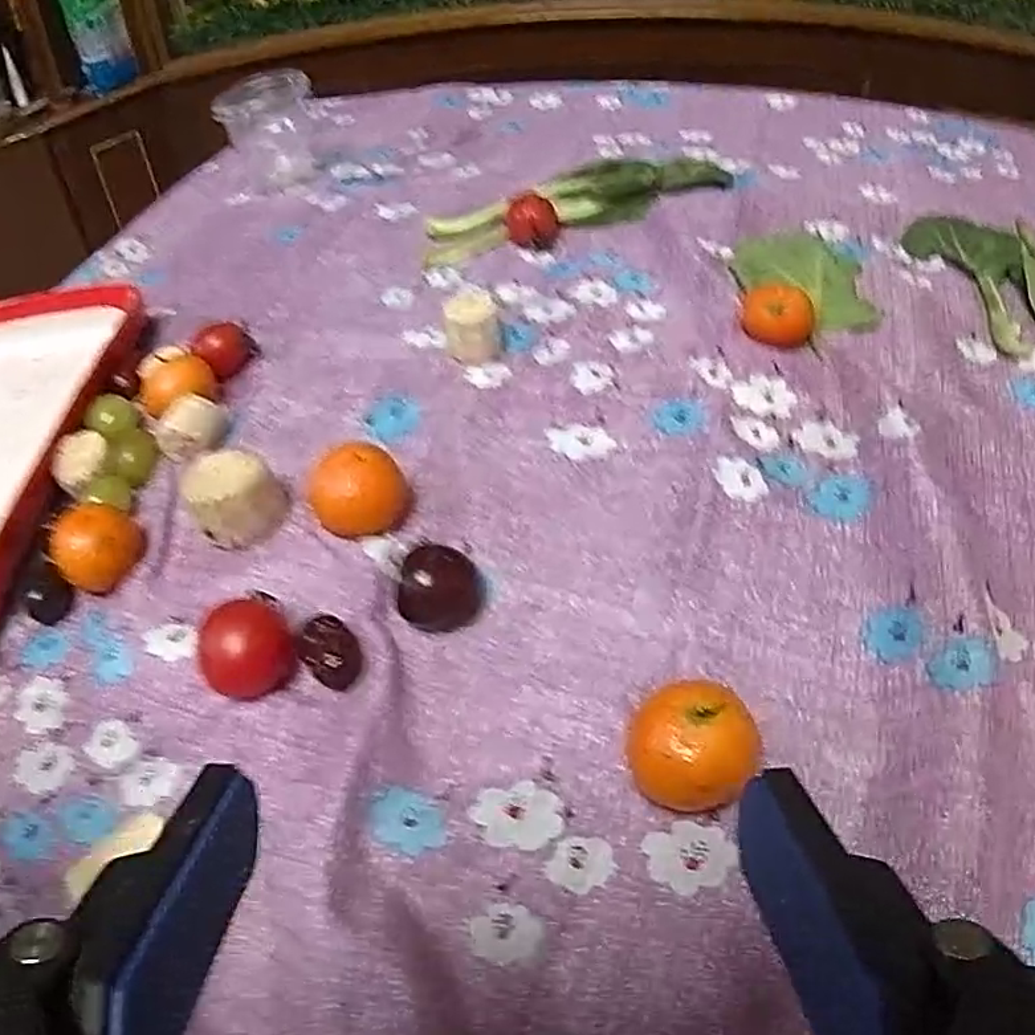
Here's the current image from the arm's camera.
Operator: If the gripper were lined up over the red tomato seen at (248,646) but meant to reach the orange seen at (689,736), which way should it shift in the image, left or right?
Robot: Right.
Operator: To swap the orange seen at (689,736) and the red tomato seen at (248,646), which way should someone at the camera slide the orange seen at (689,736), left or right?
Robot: Left.
